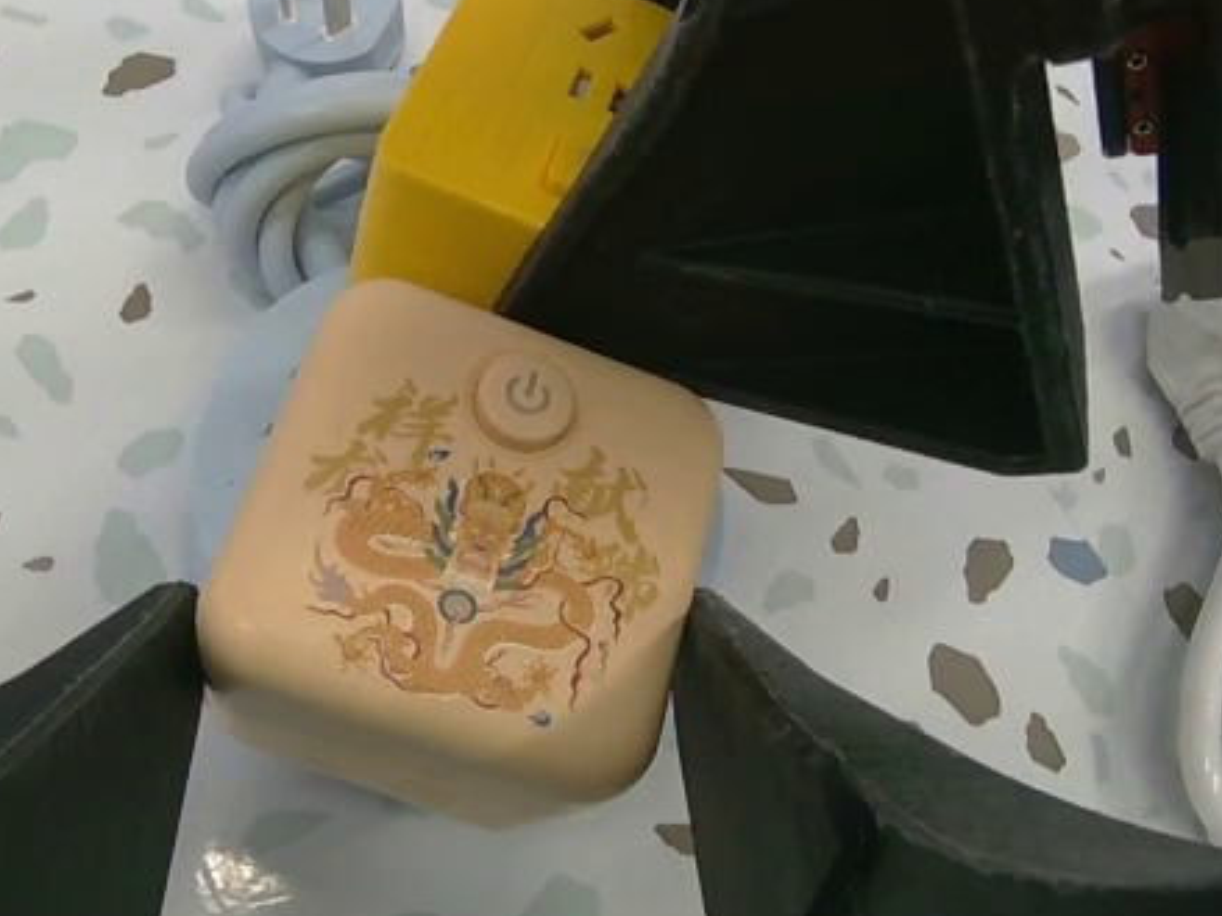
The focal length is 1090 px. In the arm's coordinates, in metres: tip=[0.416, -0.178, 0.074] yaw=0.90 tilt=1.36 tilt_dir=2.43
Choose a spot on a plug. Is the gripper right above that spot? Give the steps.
Plug: pixel (327, 4)
Spot straight below the gripper: (436, 611)
Gap right in the image ≈ -0.024 m
Gap up in the image ≈ 0.167 m
Image right, in the arm's axes = (cos(yaw), sin(yaw)) = (cos(0.90), sin(0.90)) = (0.622, 0.783)
Image up, in the arm's axes = (-sin(yaw), cos(yaw)) = (-0.783, 0.622)
Move = gap right * image right + gap up * image up = -0.024 * (0.622, 0.783) + 0.167 * (-0.783, 0.622) = (-0.146, 0.085) m
New position = tip + move = (0.416, -0.178) + (-0.146, 0.085) = (0.270, -0.093) m
Length of the move = sqrt((-0.146)^2 + 0.085^2) = 0.169 m
Lined up (within 0.02 m)? 0.169 >= 0.02, so no
